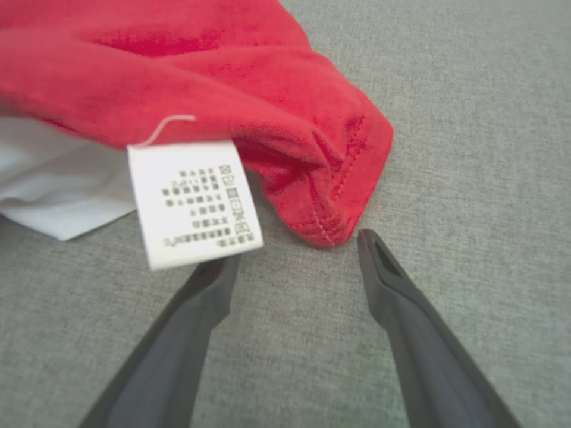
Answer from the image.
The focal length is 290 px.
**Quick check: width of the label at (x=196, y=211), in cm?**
Looks like 2.6 cm.

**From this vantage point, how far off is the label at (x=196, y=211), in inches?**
I'd estimate 2.7 in.

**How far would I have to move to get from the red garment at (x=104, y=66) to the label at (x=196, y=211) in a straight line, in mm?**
They're about 42 mm apart.

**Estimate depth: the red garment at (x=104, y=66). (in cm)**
The depth is 6.9 cm.

